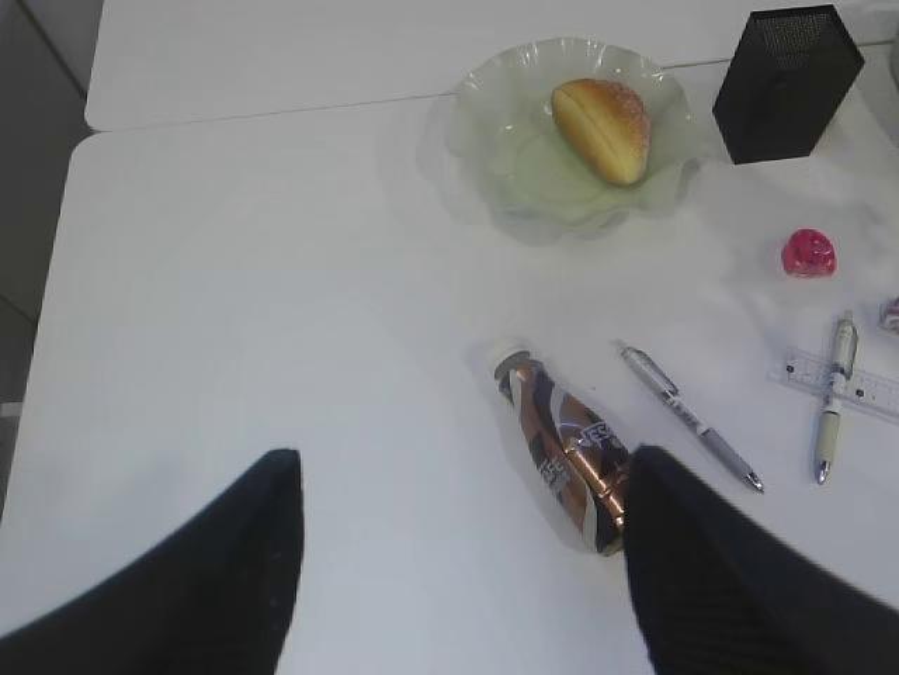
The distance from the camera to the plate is 63.4 cm.
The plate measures 21.0 cm across.
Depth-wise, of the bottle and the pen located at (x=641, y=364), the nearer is the bottle.
